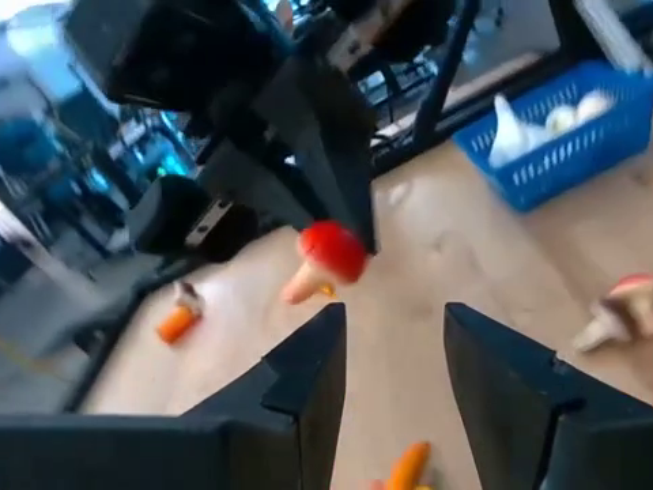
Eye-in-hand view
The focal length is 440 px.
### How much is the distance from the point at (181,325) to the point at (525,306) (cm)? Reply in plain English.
About 42.4 cm.

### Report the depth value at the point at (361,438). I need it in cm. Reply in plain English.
It's about 29.6 cm away.

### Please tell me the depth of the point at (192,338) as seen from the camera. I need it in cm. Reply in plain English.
It's about 55.0 cm away.

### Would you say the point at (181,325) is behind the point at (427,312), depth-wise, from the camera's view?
Yes.

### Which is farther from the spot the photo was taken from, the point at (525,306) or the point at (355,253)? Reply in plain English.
The point at (525,306) lies farther out.

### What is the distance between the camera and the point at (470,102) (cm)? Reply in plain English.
Around 60.2 cm.

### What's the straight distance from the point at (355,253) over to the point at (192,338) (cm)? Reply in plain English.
Straight line: 44.2 cm.

